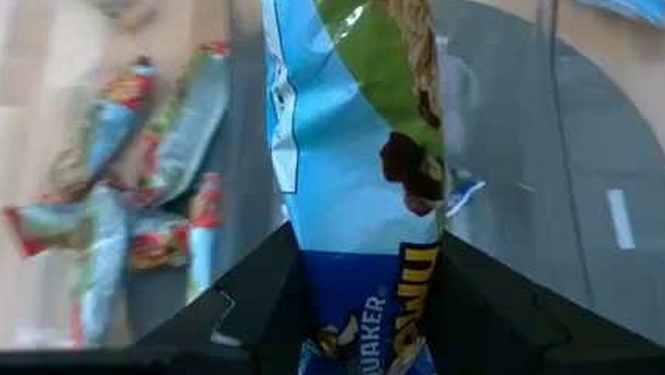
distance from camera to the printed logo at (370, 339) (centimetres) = 9.2
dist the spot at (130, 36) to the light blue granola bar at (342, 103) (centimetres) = 38.5
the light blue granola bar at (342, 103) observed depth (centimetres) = 8.0
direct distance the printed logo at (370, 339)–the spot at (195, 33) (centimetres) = 36.8
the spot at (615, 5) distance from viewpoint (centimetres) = 38.0
